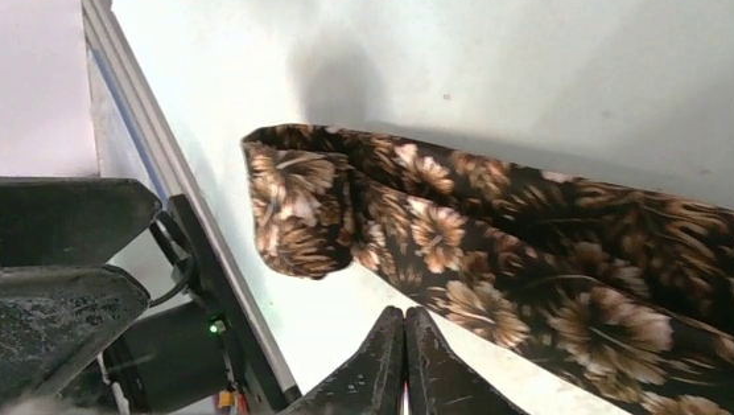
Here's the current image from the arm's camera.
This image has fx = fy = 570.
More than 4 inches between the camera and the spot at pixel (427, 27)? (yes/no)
yes
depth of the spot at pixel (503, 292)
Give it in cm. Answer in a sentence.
The spot at pixel (503, 292) is at a depth of 13.4 centimeters.
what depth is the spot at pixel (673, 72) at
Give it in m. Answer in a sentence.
Looking through the camera, the spot at pixel (673, 72) is about 0.101 meters away.
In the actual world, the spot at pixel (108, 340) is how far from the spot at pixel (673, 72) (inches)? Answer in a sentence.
Between the spot at pixel (108, 340) and the spot at pixel (673, 72), the distance is 5.1 inches.
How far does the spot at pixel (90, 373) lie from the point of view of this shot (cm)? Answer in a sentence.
The depth of the spot at pixel (90, 373) is 30.9 centimeters.
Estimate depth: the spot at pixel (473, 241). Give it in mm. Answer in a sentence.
In camera coordinates, the spot at pixel (473, 241) has a depth of 141 millimeters.
